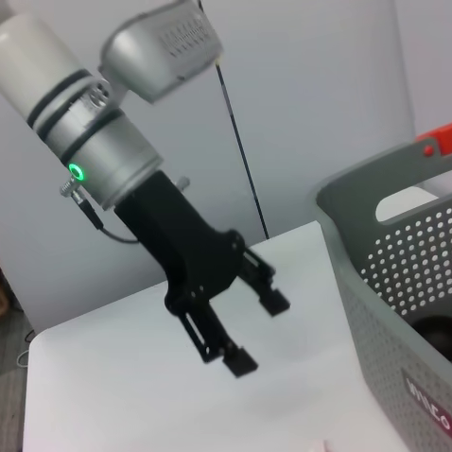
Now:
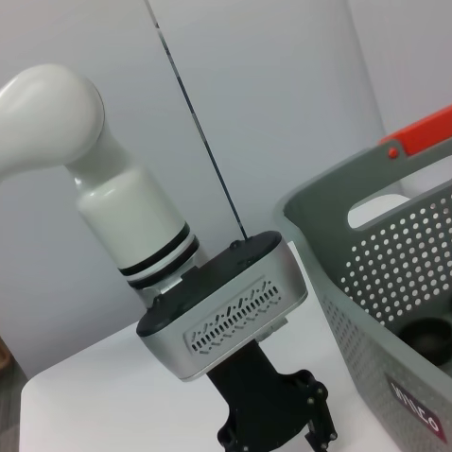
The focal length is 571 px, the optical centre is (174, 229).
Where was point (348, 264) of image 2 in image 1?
[370, 256]
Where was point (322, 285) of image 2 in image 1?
[349, 277]
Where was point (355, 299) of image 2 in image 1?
[372, 290]
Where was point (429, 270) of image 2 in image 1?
[447, 269]
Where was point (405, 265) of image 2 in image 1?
[424, 262]
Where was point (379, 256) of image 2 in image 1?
[401, 251]
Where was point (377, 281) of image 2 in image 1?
[396, 275]
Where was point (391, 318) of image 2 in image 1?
[404, 312]
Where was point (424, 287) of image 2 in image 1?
[439, 285]
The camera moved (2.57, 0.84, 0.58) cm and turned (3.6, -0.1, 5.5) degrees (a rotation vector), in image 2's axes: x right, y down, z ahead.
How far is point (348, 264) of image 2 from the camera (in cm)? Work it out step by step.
Same point in image 1: (370, 256)
Lens distortion: small
Without the rotation = (370, 256) rotated by (-3.6, 0.1, -5.5) degrees = (375, 273)
Shift in x = 375 − 348 = 27 px
Pixels from centre = 375 − 174 = 201 px
Depth = (focal length × move right − pixels from centre × move ahead) ÷ shift = (571 × 2.57 − 201 × 0.58) ÷ 27 = (1467.47 − 116.58) ÷ 27 = 1350.89 ÷ 27 = 50.0 cm
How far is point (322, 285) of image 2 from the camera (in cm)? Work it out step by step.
Same point in image 1: (349, 277)
Lens distortion: small
Without the rotation = (349, 277) rotated by (-3.6, 0.1, -5.5) degrees = (357, 296)
Shift in x = 357 − 322 = 35 px
Pixels from centre = 357 − 174 = 183 px
Depth = (focal length × move right − pixels from centre × move ahead) ÷ shift = (571 × 2.57 − 183 × 0.58) ÷ 35 = (1467.47 − 106.14) ÷ 35 = 1361.33 ÷ 35 = 38.9 cm
